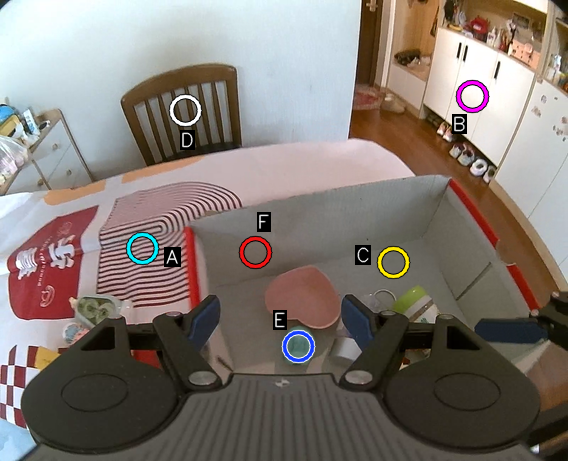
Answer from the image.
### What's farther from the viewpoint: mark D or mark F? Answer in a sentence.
Mark D is further.

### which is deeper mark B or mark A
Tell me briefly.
Mark B, I'd say.

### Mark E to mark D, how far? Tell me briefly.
Somewhere around 101.3 centimetres.

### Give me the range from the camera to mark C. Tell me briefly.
Roughly 30.3 centimetres.

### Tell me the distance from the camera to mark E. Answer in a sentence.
It's 22.8 centimetres away.

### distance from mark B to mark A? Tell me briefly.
Around 219.8 centimetres.

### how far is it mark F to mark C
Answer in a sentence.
I'd say 16.9 centimetres.

